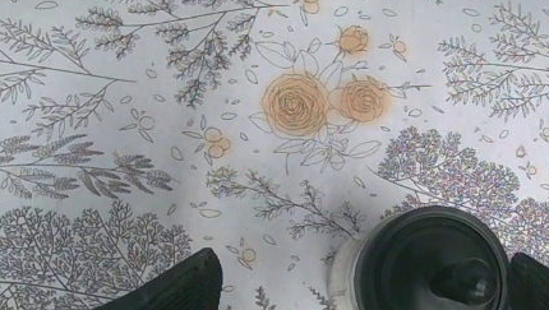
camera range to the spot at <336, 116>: 33.3cm
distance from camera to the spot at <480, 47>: 34.6cm
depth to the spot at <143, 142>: 32.7cm
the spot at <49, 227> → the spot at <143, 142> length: 6.6cm
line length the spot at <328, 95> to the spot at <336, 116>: 1.4cm
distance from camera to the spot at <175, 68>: 33.7cm
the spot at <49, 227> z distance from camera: 31.5cm
